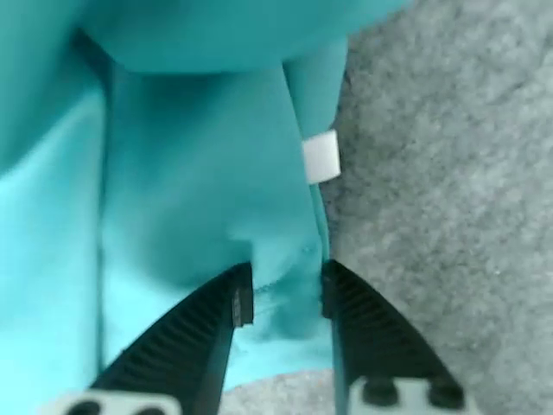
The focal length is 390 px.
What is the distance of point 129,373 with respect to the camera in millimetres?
84

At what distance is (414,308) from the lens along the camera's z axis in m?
0.14

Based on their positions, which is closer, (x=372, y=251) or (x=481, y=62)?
(x=481, y=62)

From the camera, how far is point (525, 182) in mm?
121

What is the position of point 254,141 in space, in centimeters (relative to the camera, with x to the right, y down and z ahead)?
(-0.6, -1.9, 10.9)

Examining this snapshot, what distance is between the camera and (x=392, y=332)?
9.5 centimetres

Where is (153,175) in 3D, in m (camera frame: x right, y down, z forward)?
(-0.035, -0.010, 0.113)

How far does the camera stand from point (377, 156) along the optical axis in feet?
0.39

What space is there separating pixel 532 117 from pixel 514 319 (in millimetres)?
74

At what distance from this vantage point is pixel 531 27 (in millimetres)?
104

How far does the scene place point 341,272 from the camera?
0.12 metres

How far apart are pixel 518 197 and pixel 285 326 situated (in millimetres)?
86

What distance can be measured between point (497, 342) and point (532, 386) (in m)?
0.03

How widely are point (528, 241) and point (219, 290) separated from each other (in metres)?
0.10

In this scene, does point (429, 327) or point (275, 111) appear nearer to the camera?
point (275, 111)

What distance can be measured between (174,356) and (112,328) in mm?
58

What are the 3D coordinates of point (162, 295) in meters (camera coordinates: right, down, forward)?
(-0.038, 0.029, 0.131)

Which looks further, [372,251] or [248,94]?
[372,251]

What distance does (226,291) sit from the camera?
11.3 centimetres

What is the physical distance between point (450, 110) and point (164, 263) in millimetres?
98

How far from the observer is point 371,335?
9.4 centimetres
